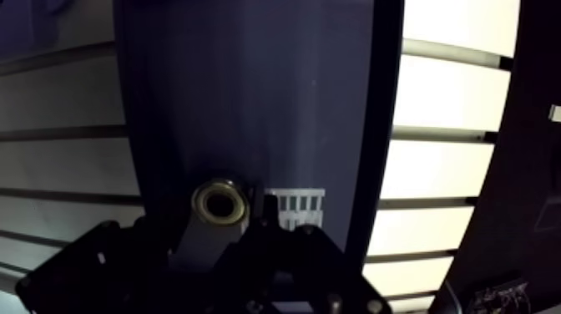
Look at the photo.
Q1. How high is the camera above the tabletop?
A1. 158 mm

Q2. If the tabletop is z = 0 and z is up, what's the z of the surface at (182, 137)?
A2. 0 mm

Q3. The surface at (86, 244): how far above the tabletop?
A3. 77 mm

